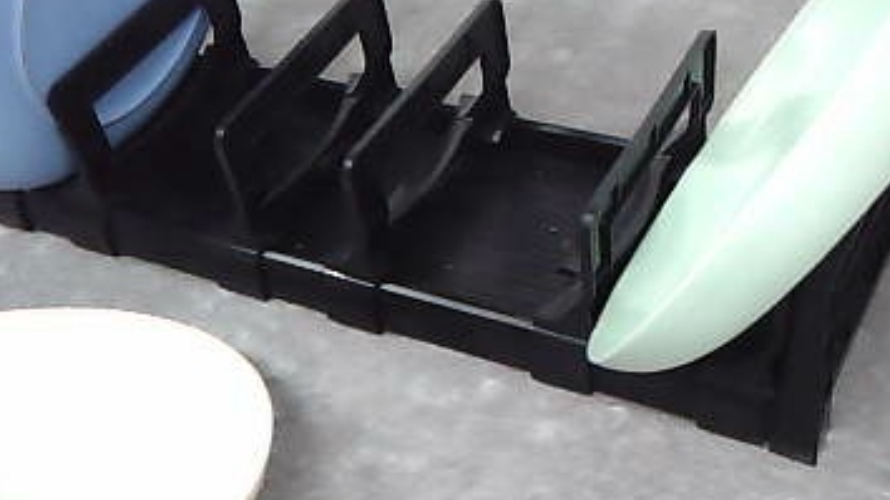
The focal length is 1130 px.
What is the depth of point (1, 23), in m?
0.384
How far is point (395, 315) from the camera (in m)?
0.416
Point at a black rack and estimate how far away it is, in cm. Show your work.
Location: (466, 224)
Opposite edges: (382, 331), (479, 5)
Apparent size = sqrt((479 - 382)^2 + (331 - 5)^2) = 340 px
Physical size: about 12.3 cm
Distance from the camera = focal length * physical size / apparent size = 1130 * 12.3 / 340 = 40.9 cm
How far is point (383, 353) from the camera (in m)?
0.420
